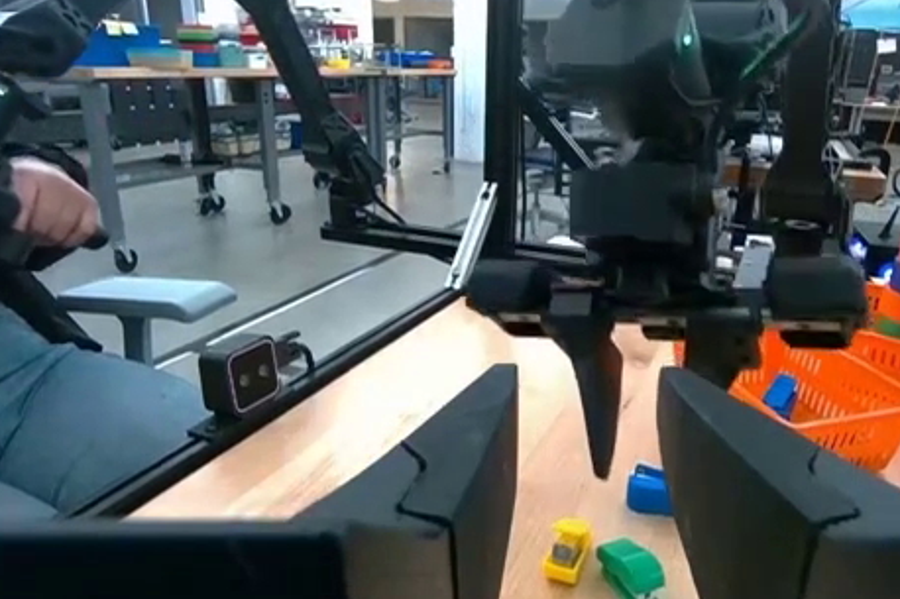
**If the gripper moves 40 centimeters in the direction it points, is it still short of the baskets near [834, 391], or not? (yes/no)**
No

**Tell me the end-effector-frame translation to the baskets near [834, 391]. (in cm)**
21.4 right, then 18.6 down, then 33.1 forward

